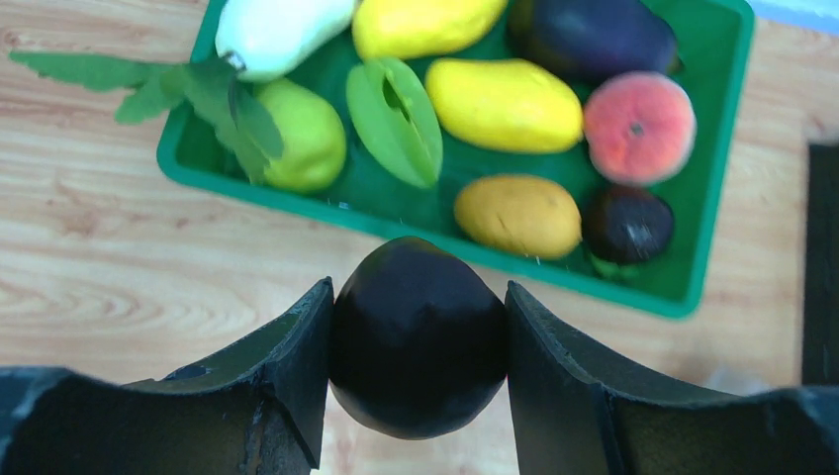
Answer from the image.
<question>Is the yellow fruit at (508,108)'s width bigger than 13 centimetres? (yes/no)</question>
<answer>No.</answer>
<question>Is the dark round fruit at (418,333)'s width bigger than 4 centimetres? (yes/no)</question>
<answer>Yes.</answer>
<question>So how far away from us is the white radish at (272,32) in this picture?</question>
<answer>25.4 centimetres.</answer>
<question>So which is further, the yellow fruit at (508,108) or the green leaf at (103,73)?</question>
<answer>The yellow fruit.</answer>
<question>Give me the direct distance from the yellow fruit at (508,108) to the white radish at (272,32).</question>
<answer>15.8 centimetres.</answer>
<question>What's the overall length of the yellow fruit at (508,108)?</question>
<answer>10.7 centimetres.</answer>
